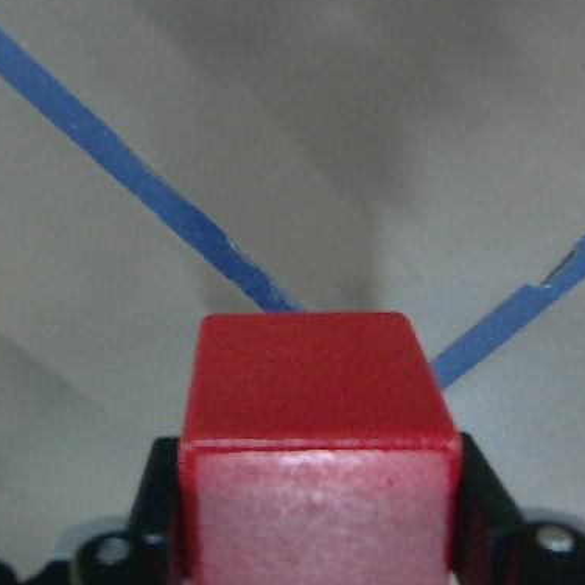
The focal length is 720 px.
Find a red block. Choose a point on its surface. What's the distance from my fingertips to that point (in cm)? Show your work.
Where the fingertips would meet: pixel (310, 473), depth ≈ 16.0 cm
Red block: pixel (321, 445), depth ≈ 12.3 cm
Ahead = object depth − fingertip depth = 12.3 − 16.0 = -3.7 cm
Right of the fingertips ≈ -0.1 cm
Down from the fingertips ≈ -1.8 cm
Straight-line distance = √(ahead² + right² + down²) = √((-3.7)² + (-0.1)² + (-1.8)²) = 4.1 cm
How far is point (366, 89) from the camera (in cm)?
18.8
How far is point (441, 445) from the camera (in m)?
0.12
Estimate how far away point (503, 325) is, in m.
0.21
